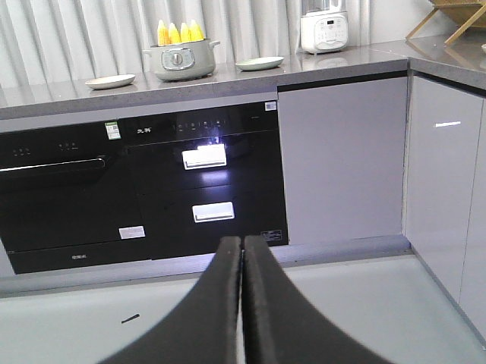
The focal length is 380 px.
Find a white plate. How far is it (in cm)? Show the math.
Location: (120, 80)
Endpoints: (87, 85), (133, 78)
Size in the image = √((133 - 87)² + (85 - 78)²) = 47 px
Real size ≈ 18.0 cm
Depth = focal length · real size / size in the image = 380 · 18.0 / 47 = 145.5 cm
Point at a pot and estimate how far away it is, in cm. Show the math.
Location: (190, 60)
Endpoints: (150, 65), (213, 56)
Size in the image = √((213 - 150)² + (65 - 56)²) = 64 px
Real size ≈ 24.8 cm
Depth = focal length · real size / size in the image = 380 · 24.8 / 64 = 147.2 cm
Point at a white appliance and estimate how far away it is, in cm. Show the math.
Location: (324, 34)
Endpoints: (301, 26), (348, 26)
Size in the image = 348 - 301 = 47 px
Real size ≈ 21.2 cm
Depth = focal length · real size / size in the image = 380 · 21.2 / 47 = 171.4 cm
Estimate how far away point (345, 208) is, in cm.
153.9
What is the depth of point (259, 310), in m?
0.08
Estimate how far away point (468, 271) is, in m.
1.08
